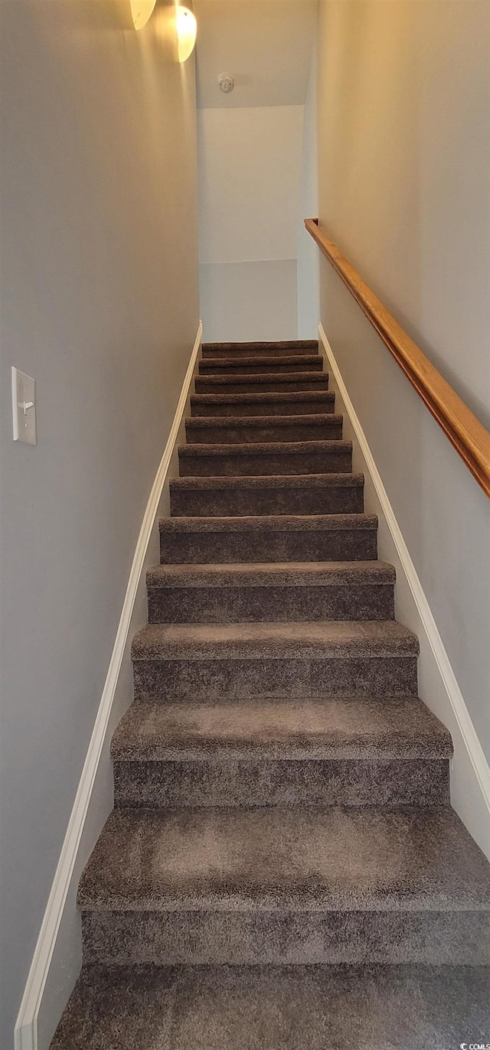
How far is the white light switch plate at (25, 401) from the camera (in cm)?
84.9
